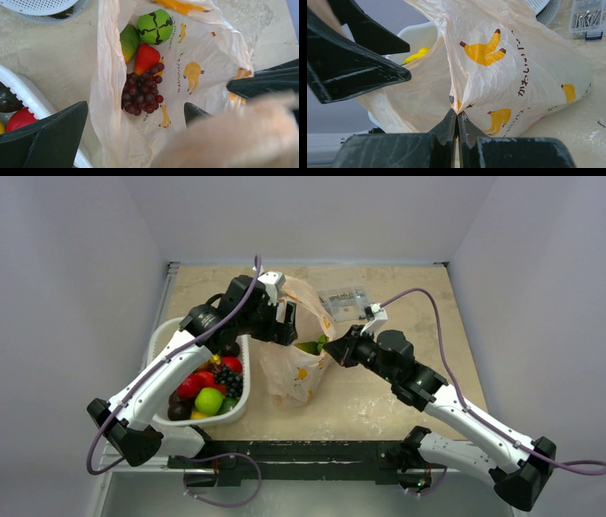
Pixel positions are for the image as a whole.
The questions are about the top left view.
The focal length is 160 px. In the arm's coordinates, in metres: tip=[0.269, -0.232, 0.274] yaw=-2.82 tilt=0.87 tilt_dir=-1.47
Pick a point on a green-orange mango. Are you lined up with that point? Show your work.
Green-orange mango: pixel (129, 42)
Going straight down, the gripper lands at: (112, 88)
Error right in the image: about 0.031 m
Error up in the image: about 0.102 m
Image right, in the arm's axes = (cos(yaw), sin(yaw)) = (cos(-2.82), sin(-2.82)) = (-0.949, -0.316)
Image up, in the arm's axes = (-sin(yaw), cos(yaw)) = (0.316, -0.949)
Move = error right * image right + error up * image up = 0.031 * (-0.949, -0.316) + 0.102 * (0.316, -0.949) = (0.003, -0.107) m
Target = tip + move = (0.269, -0.232) + (0.003, -0.107) = (0.272, -0.339) m
Distance to move = sqrt(0.003^2 + (-0.107)^2) = 0.107 m
Lined up (within 0.02 m)? 0.107 >= 0.02, so no
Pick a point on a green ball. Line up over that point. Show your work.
Green ball: pixel (155, 26)
Going straight down, the gripper lands at: (112, 88)
Error right in the image: about 0.079 m
Error up in the image: about 0.133 m
Image right, in the arm's axes = (cos(yaw), sin(yaw)) = (cos(-2.82), sin(-2.82)) = (-0.949, -0.316)
Image up, in the arm's axes = (-sin(yaw), cos(yaw)) = (0.316, -0.949)
Move = error right * image right + error up * image up = 0.079 * (-0.949, -0.316) + 0.133 * (0.316, -0.949) = (-0.033, -0.151) m
Target = tip + move = (0.269, -0.232) + (-0.033, -0.151) = (0.236, -0.383) m
Distance to move = sqrt((-0.033)^2 + (-0.151)^2) = 0.155 m
Lined up to begin with (within 0.02 m)? 0.155 >= 0.02, so no
